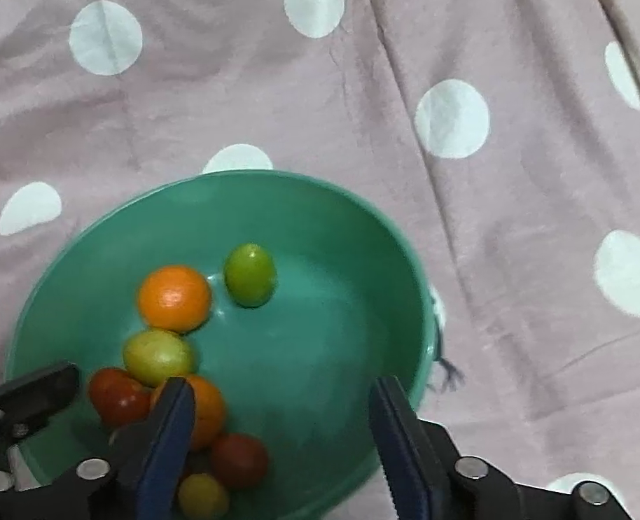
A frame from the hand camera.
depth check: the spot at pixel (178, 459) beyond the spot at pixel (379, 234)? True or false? False.
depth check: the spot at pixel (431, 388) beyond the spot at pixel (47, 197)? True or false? False.
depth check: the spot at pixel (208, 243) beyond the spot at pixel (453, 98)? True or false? False.
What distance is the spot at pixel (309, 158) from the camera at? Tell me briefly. The camera is 37.6 centimetres from the spot at pixel (309, 158).
